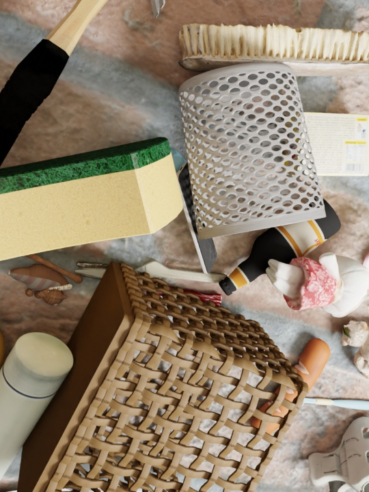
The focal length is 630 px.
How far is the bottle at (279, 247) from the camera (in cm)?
85.0
